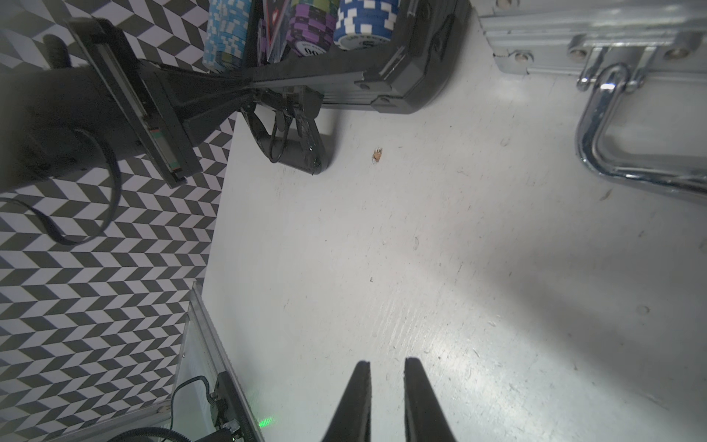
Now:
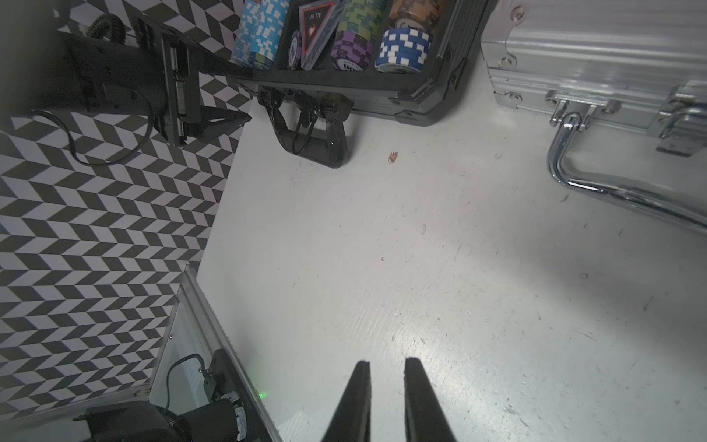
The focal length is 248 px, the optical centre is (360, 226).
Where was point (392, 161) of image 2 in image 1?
[376, 160]
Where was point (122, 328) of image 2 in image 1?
[137, 349]
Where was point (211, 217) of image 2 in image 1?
[211, 232]
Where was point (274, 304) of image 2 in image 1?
[267, 327]
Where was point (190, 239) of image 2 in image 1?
[194, 257]
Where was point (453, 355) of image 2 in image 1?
[459, 408]
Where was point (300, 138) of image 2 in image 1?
[277, 143]
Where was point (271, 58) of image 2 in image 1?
[238, 55]
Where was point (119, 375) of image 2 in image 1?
[140, 393]
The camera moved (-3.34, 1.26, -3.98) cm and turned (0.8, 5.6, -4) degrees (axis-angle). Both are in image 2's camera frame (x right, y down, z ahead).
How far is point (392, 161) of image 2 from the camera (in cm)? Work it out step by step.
In image 1: (376, 160)
Lens distortion: small
With the camera's turn undone = (376, 160) rotated by (-0.8, -5.6, 4) degrees = (356, 164)
Parallax in x = 356 - 392 = -36 px
Pixels from centre = 356 - 360 = -4 px
Depth = (focal length * move right - pixels from centre * move ahead) / parallax = (248 * (-3.34) - (-4) * (-3.98)) / (-36) = (-828.32 - 15.92) / (-36) = -844.24 / (-36) = 23.5 cm
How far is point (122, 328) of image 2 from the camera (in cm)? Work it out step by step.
In image 1: (137, 349)
Lens distortion: small, but non-square pixels can throw off triangulation
Depth by eye: about 45.7 cm
